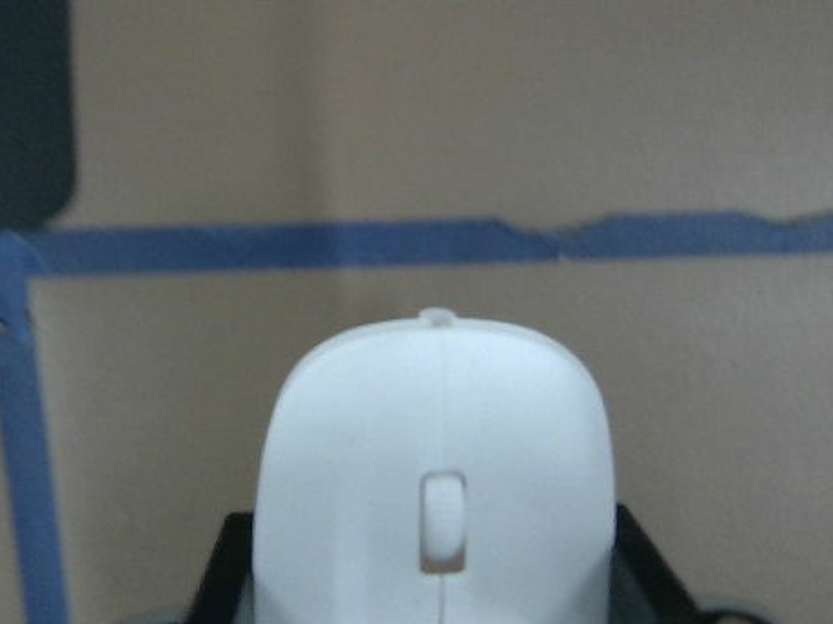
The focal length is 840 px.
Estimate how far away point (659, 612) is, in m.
0.118
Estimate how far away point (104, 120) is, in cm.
16.4
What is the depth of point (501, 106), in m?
0.170
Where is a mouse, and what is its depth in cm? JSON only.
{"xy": [436, 514], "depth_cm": 12.6}
